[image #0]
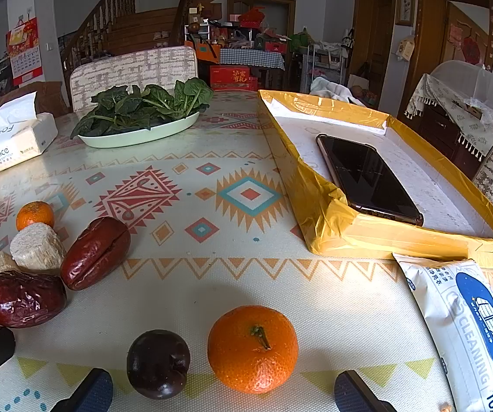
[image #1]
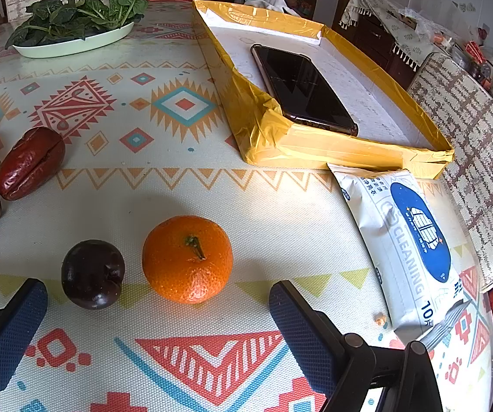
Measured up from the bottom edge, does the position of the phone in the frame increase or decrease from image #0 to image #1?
increase

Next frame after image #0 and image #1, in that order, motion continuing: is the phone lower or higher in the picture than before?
higher

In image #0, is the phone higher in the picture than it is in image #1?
no

